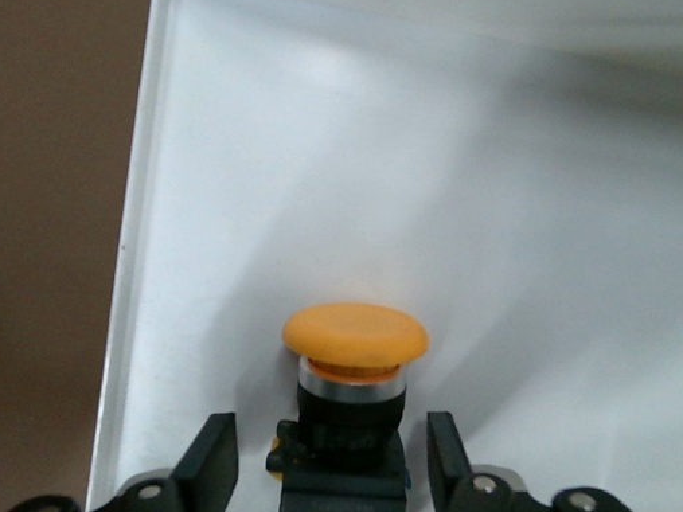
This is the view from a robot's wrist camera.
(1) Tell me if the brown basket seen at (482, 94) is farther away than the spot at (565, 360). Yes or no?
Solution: I'd need a view that shows the brown basket, and this one doesn't.
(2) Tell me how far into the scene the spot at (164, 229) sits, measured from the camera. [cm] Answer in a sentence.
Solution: The camera is 16.0 centimetres from the spot at (164, 229).
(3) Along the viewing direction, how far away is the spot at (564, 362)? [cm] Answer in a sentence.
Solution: Its depth is about 16.4 centimetres.
